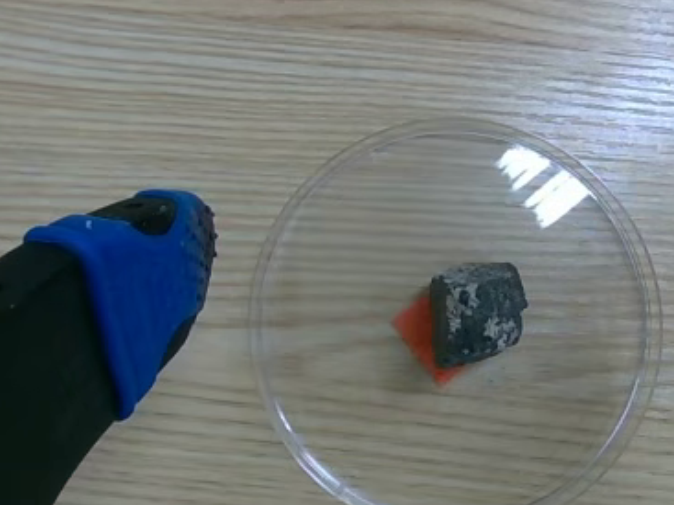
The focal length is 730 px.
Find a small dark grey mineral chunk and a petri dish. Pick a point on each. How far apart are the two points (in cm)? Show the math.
Small dark grey mineral chunk: pixel (478, 298), depth ~ 15.7 cm
Petri dish: pixel (489, 448), depth ~ 17.1 cm
Gap in the image plane ~ 3.8 cm
Depth gap = 17.1 - 15.7 = 1.4 cm
Distance = sqrt(gap in the image plane**2 + depth gap**2) = sqrt(3.8**2 + 1.4**2) = 4.0 cm
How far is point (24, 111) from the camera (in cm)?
18.3
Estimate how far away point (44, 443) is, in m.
0.082
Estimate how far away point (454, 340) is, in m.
0.157
